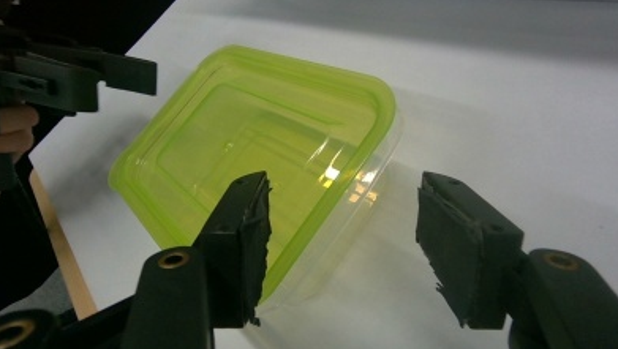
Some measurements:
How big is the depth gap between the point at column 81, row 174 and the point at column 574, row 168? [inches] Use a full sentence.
The point at column 81, row 174 is farther from the camera than the point at column 574, row 168 by 7.9 inches.

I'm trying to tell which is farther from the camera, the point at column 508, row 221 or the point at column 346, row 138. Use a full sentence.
Of the point at column 508, row 221 and the point at column 346, row 138, the one with the larger depth is the point at column 346, row 138.

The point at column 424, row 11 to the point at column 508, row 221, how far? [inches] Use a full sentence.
The vector from the point at column 424, row 11 to the point at column 508, row 221 has a length of 7.7 inches.

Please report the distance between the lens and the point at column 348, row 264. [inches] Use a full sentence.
Looking through the camera, the point at column 348, row 264 is about 6.4 inches away.

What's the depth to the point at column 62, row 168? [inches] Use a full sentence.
In this image, the depth of the point at column 62, row 168 is roughly 14.2 inches.

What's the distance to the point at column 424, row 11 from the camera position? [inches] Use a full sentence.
In camera coordinates, the point at column 424, row 11 has a depth of 8.8 inches.

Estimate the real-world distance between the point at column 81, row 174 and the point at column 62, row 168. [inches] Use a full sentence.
Between the point at column 81, row 174 and the point at column 62, row 168, the distance is 1.8 inches.

